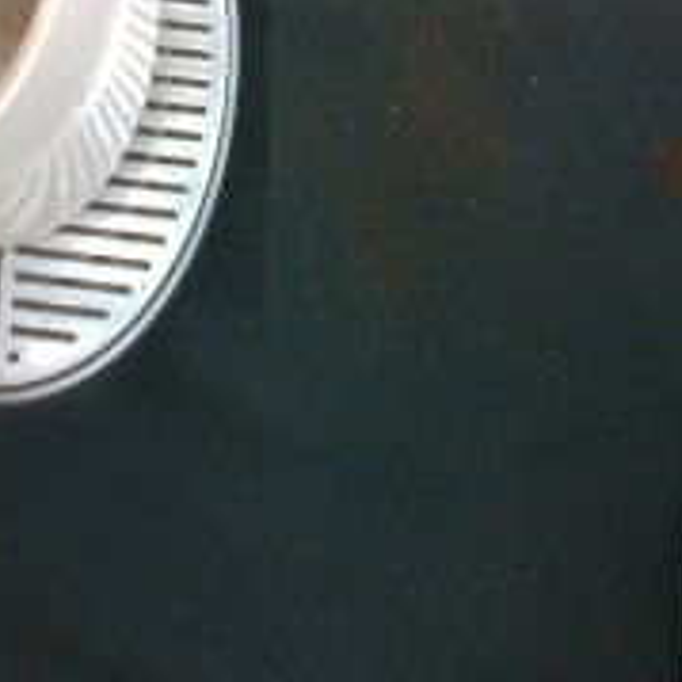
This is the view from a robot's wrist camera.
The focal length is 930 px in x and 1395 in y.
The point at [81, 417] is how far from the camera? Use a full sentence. The z-distance from the camera to the point at [81, 417] is 316 mm.
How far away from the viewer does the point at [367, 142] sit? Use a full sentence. From the viewpoint of this photo, the point at [367, 142] is 321 mm away.
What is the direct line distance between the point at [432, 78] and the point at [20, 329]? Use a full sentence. Measured in 3D, the distance from the point at [432, 78] to the point at [20, 329] is 146 mm.
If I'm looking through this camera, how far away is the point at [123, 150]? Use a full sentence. The image puts the point at [123, 150] at a depth of 285 mm.
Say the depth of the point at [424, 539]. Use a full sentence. From the lens, the point at [424, 539] is about 318 mm away.
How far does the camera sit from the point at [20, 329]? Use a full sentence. The z-distance from the camera to the point at [20, 329] is 294 mm.
